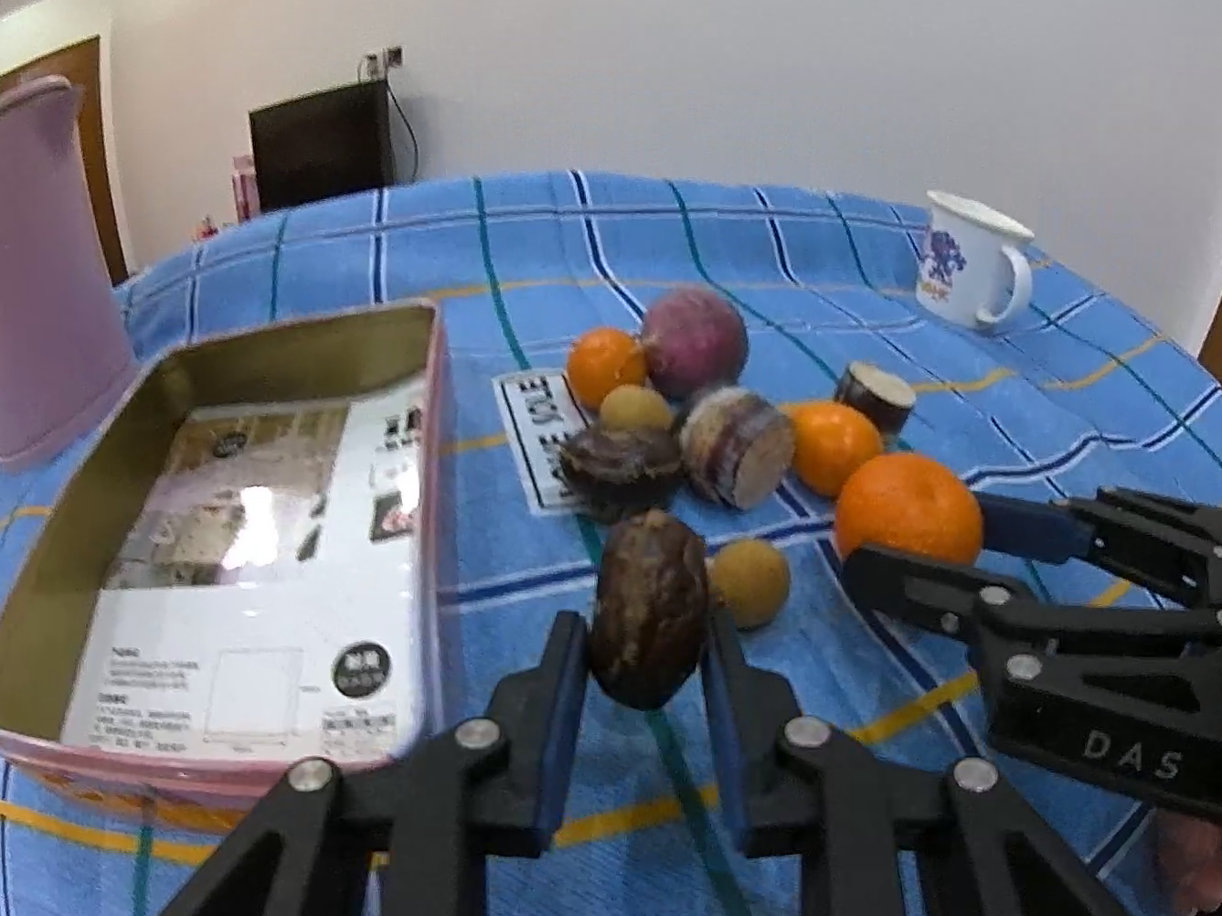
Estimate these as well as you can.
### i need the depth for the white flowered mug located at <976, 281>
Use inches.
around 14.4 in

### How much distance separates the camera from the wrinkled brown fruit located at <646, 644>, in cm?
around 9.8 cm

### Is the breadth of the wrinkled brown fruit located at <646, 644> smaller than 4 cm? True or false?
true

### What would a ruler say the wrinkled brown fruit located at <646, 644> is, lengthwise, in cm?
around 3.9 cm

